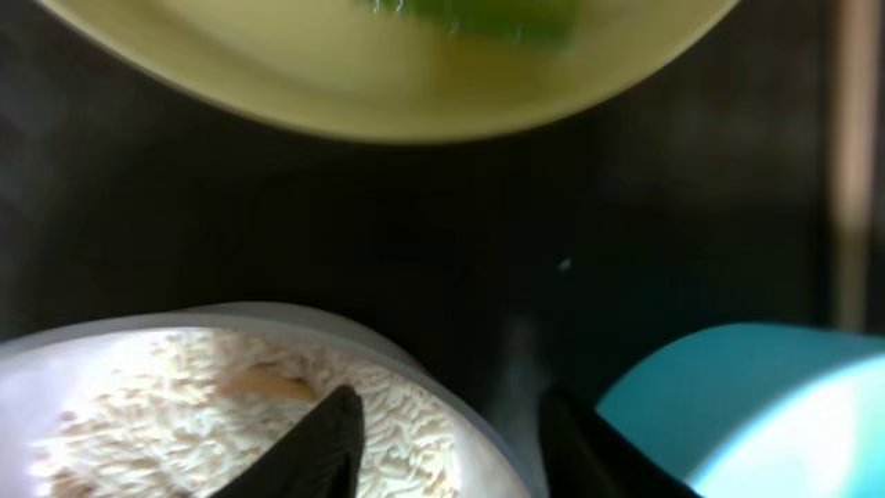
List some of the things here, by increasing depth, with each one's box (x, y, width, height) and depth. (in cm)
light blue cup: [597, 324, 288, 174]; 8.6 cm
yellow bowl: [40, 0, 697, 142]; 9.4 cm
brown wooden stick: [830, 0, 52, 331]; 11.6 cm

